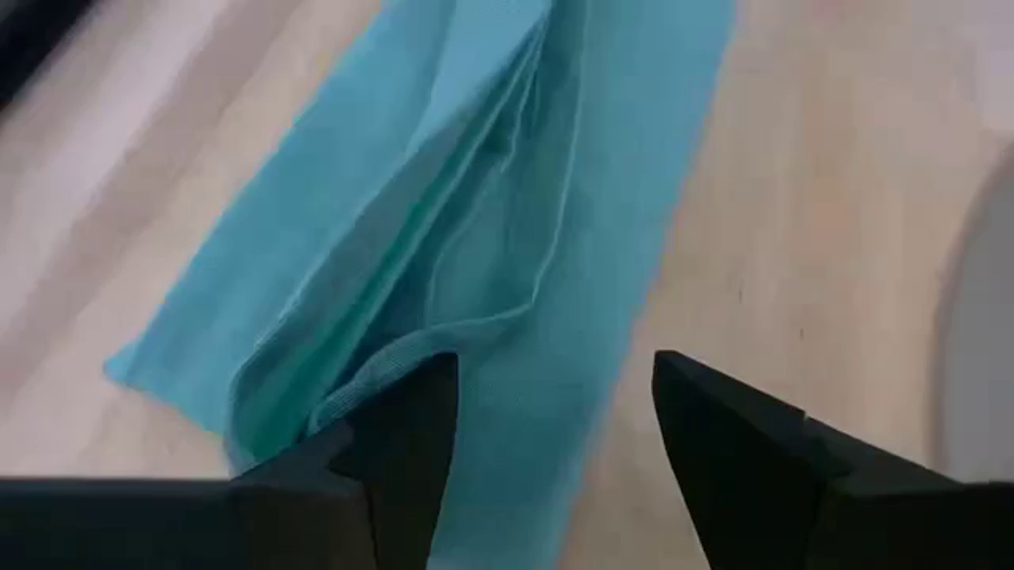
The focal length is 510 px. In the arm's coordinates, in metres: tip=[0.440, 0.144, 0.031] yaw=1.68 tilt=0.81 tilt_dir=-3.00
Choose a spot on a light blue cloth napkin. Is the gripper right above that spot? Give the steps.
Light blue cloth napkin: pixel (446, 224)
Spot straight below the gripper: (553, 407)
Offset right in the image ≈ -0.029 m
Offset up in the image ≈ 0.049 m
Image right, in the arm's axes = (cos(yaw), sin(yaw)) = (cos(1.68), sin(1.68)) = (-0.109, 0.994)
Image up, in the arm's axes = (-sin(yaw), cos(yaw)) = (-0.994, -0.109)
Move = offset right · image right + offset up · image up = -0.029 · (-0.109, 0.994) + 0.049 · (-0.994, -0.109) = (-0.046, -0.034) m
Target = tip + move = (0.440, 0.144) + (-0.046, -0.034) = (0.394, 0.110) m
Length of the move = √((-0.046)² + (-0.034)²) = 0.057 m
Lined up (within 0.02 m)? 0.057 ≥ 0.02, so no
